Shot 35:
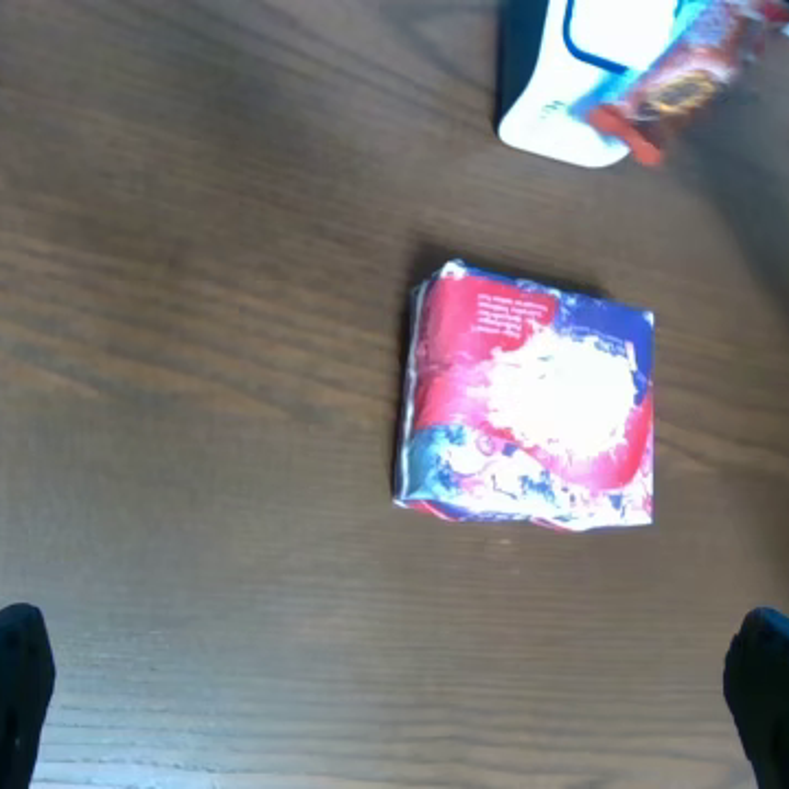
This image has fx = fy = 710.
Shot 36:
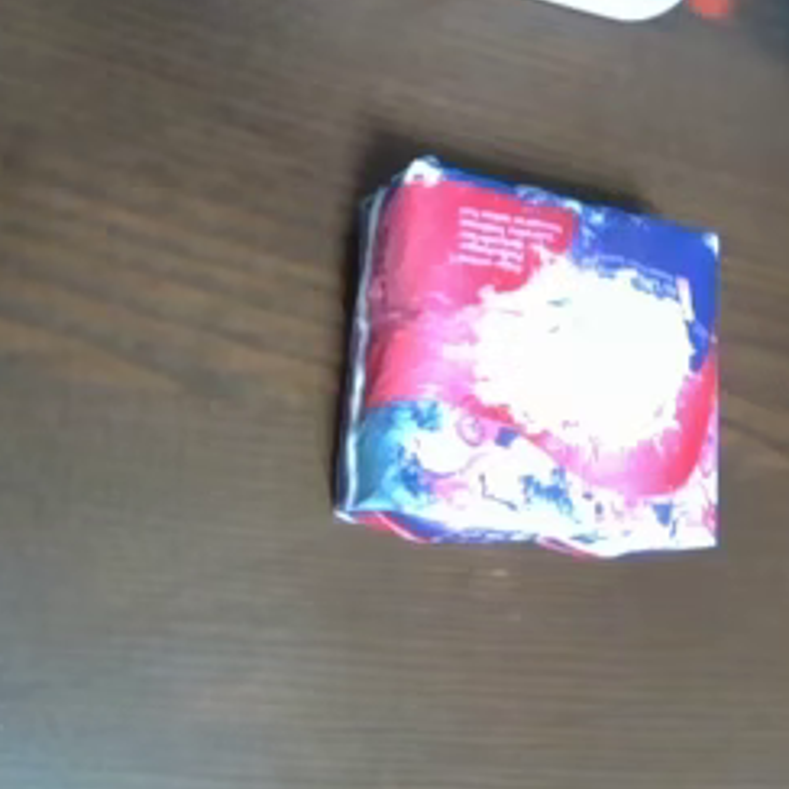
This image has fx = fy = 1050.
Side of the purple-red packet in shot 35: right.
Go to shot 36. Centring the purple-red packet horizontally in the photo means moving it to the left.
